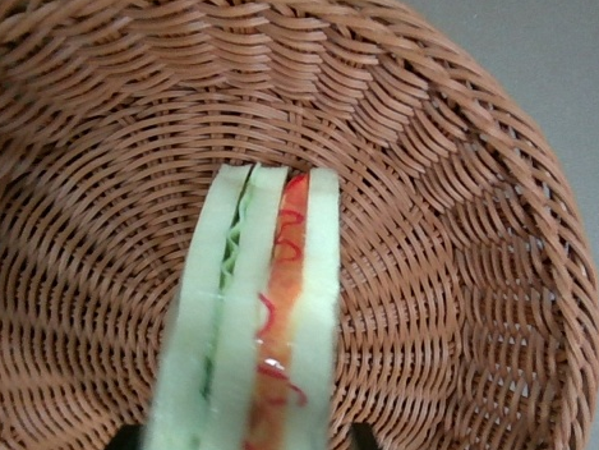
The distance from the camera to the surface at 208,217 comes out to 0.178 meters.
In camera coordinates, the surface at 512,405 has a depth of 0.204 meters.
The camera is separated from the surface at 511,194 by 0.189 meters.
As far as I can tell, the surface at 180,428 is 0.136 meters from the camera.
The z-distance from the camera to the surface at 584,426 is 0.189 meters.
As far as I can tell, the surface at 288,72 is 0.196 meters from the camera.
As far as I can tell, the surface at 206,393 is 0.142 meters from the camera.
